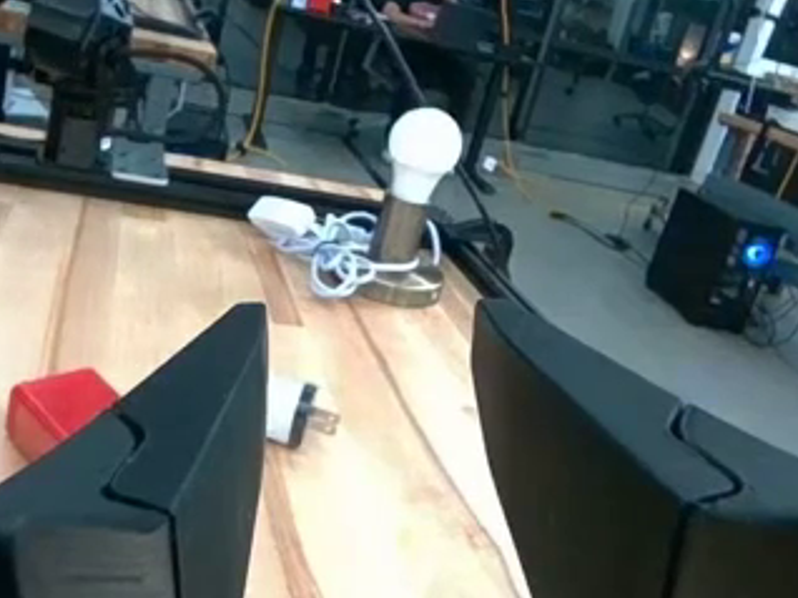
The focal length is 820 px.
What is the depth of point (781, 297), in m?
3.228
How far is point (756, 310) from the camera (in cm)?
317.7
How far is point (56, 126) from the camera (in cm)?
71.4
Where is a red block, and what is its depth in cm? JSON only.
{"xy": [56, 403], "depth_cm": 38.4}
